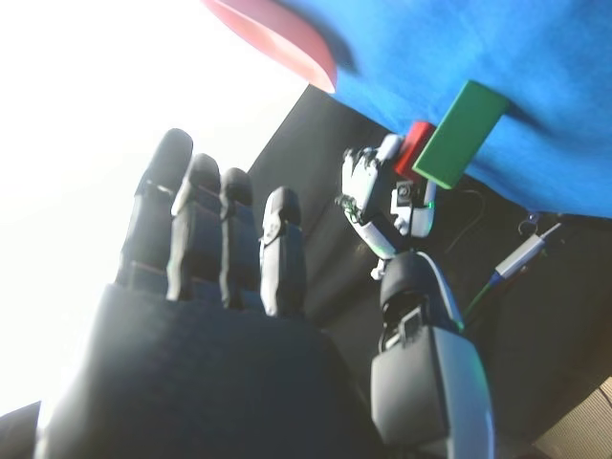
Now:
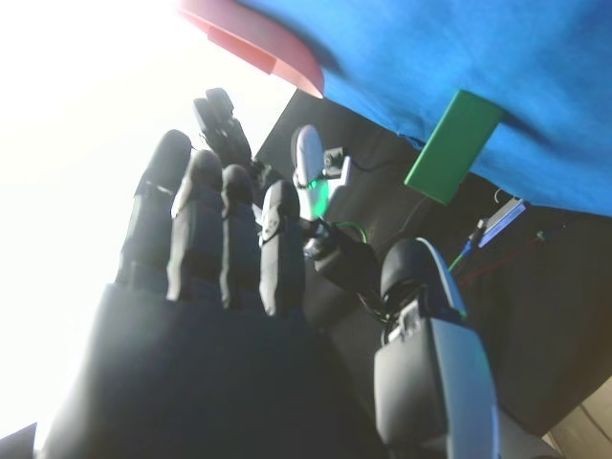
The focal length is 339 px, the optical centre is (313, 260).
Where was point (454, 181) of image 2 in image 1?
[460, 166]
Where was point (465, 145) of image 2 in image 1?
[471, 133]
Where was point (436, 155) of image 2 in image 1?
[443, 141]
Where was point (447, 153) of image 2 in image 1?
[453, 139]
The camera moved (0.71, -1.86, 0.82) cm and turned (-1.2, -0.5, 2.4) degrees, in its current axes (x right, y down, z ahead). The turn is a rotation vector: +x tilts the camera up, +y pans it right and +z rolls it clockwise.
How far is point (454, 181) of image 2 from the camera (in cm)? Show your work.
Match in image 1: (460, 166)
Lens distortion: small
With the camera's turn undone = (460, 166) rotated by (1.2, 0.5, -2.4) degrees = (460, 152)
Shift in y = 152 − 181 = -29 px
Pixels from centre = 152 − 260 = -108 px
Depth = (focal length × move down − pixels from centre × move ahead) / shift = (339 × (-1.86) − (-108) × 0.82) / (-29) = (-630.54 − (-88.56)) / (-29) = -541.98 / (-29) = 18.7 cm
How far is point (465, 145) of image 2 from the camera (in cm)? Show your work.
Match in image 1: (471, 133)
Lens distortion: too large to triangulate
Estimated depth ≈ 17.3 cm
